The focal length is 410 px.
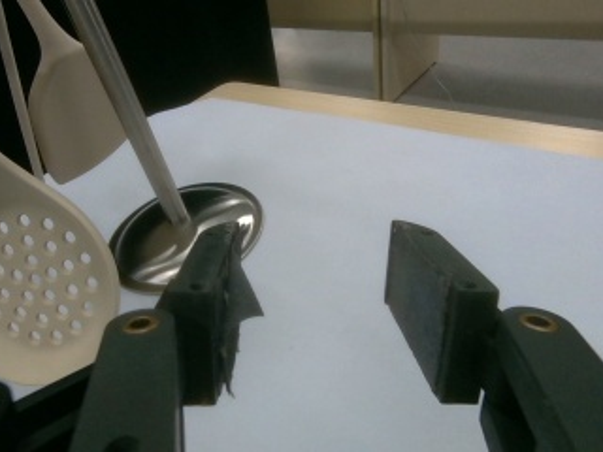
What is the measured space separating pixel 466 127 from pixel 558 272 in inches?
9.00

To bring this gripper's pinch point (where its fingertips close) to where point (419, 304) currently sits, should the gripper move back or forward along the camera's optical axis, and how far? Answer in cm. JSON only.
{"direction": "back", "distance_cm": 2.7}

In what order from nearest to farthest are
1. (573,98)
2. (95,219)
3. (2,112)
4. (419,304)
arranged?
1. (419,304)
2. (95,219)
3. (2,112)
4. (573,98)

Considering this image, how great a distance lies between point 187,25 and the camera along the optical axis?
3.717ft

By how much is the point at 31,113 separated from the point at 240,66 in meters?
1.151

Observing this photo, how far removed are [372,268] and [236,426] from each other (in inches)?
5.59

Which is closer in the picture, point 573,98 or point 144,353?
point 144,353

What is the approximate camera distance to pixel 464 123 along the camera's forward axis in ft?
1.526

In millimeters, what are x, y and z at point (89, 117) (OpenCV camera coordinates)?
(-166, -85, 309)

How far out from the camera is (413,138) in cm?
42.6

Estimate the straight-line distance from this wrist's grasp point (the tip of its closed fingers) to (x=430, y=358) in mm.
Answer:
43

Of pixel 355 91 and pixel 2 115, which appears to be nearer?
pixel 2 115

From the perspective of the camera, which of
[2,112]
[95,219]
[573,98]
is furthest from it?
[573,98]

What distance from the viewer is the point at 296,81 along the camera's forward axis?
6.810 ft

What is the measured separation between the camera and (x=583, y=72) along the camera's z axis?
5.728ft

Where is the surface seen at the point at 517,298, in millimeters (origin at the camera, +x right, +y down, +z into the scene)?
(137, 46, 267)

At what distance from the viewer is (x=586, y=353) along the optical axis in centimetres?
6.3

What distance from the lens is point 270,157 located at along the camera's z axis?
1.441 feet

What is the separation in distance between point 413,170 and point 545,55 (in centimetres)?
197.5

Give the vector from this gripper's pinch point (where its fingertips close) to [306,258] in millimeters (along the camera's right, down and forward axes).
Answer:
(1, 17, 208)

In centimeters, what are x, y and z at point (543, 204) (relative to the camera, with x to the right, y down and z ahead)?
(18.7, -1.7, 32.7)

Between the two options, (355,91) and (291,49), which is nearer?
(355,91)

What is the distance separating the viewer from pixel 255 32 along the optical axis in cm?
133.6

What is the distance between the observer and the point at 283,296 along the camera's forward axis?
0.294 meters

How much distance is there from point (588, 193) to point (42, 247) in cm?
37.8

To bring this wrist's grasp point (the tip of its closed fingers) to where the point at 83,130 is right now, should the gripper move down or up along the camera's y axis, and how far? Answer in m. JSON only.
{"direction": "up", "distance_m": 0.083}

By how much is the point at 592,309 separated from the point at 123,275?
33.0 centimetres
